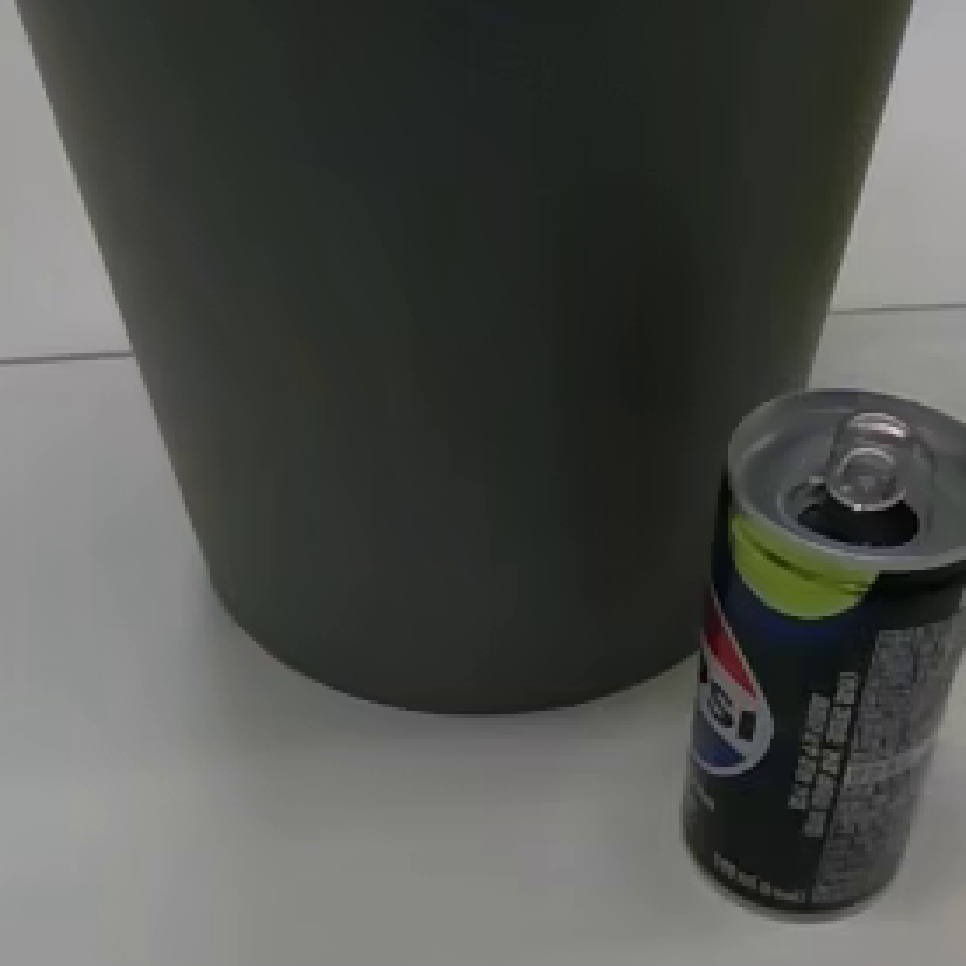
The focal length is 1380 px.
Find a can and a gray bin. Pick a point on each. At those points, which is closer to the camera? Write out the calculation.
Can: at (838, 698), depth ≈ 25.4 cm
Gray bin: at (477, 99), depth ≈ 22.1 cm
Depths: 22.1 < 25.4
Closer: gray bin
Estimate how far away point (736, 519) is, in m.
0.248
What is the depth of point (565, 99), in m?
0.224
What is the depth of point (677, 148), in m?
0.240
